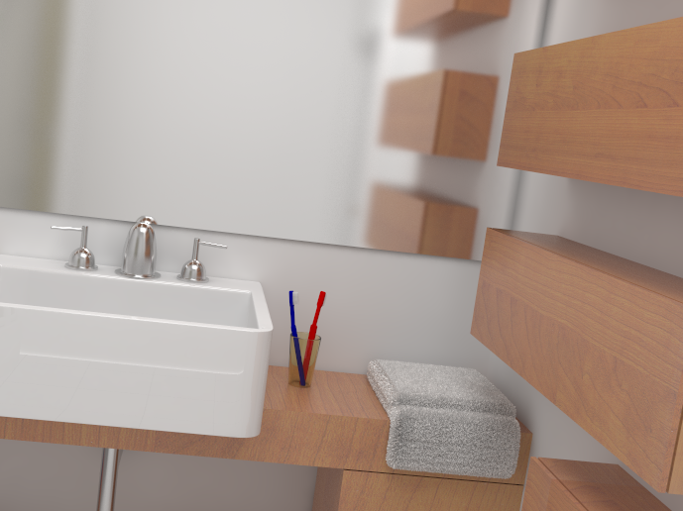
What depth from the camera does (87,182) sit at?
2.13 meters

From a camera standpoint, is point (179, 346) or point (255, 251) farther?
point (255, 251)

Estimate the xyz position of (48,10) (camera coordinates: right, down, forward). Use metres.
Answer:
(-0.70, -0.59, 2.06)

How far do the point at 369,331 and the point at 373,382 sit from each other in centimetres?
16

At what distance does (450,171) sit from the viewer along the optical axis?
226cm

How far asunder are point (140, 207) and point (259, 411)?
27.1 inches

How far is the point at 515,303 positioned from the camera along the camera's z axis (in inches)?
69.0

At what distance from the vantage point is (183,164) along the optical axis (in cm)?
216

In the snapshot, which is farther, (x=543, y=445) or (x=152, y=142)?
(x=152, y=142)

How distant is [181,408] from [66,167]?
2.48 ft

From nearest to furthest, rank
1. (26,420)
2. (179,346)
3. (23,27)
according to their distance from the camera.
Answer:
(179,346)
(26,420)
(23,27)

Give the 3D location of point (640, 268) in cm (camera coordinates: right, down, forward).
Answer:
(51, 2, 154)

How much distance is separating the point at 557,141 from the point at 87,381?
99 cm

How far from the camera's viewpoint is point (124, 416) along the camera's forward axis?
1.69 m

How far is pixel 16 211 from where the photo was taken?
2126 mm

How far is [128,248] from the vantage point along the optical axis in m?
2.08

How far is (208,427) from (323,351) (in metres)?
0.62

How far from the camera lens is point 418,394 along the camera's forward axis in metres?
2.00

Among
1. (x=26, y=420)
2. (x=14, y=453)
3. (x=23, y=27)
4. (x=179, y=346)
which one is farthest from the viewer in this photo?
(x=14, y=453)

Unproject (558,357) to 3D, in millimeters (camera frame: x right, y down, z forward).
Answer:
(369, 173, 1527)

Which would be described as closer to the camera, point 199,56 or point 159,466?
point 199,56

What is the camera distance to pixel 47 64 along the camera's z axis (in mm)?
2077

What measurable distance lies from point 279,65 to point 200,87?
0.20 m
